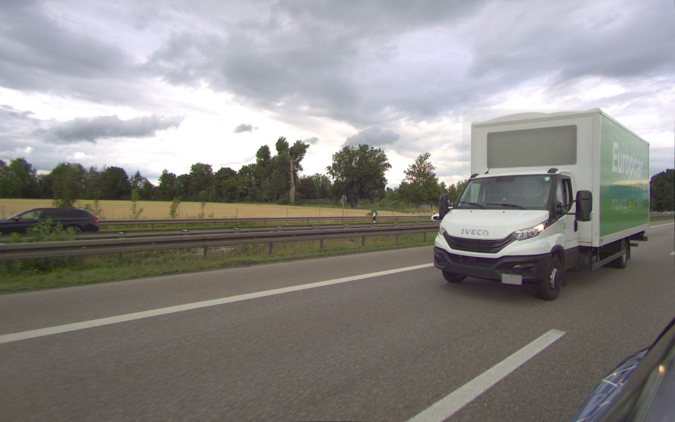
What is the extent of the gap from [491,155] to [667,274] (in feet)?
15.3

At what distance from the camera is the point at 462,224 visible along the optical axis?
6535 mm

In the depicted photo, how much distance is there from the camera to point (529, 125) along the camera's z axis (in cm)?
762

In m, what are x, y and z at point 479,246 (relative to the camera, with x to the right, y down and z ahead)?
(2.59, 0.67, 6.18)

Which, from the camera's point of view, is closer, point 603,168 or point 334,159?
point 603,168

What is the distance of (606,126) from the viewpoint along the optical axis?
6.61m

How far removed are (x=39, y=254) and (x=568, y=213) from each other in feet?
32.6

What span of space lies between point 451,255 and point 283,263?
442cm

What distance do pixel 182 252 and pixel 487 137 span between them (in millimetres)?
10352

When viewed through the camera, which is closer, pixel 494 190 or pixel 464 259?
pixel 464 259

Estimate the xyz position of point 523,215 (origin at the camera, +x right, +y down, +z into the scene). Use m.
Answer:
(3.20, 0.13, 5.87)

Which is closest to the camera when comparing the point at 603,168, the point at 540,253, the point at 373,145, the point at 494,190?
the point at 540,253

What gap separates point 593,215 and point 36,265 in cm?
1333

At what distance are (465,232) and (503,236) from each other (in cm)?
70

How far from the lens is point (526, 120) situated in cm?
765

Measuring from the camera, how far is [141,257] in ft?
37.0

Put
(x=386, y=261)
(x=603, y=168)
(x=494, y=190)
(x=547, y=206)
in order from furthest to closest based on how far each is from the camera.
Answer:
1. (x=386, y=261)
2. (x=494, y=190)
3. (x=603, y=168)
4. (x=547, y=206)

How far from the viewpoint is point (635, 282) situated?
23.1ft

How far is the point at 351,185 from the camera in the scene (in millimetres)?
76972

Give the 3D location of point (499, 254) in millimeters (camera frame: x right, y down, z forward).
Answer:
(2789, 756, 5834)

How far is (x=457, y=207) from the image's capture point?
305 inches

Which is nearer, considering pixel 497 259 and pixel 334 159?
pixel 497 259

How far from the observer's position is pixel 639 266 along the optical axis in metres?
9.13
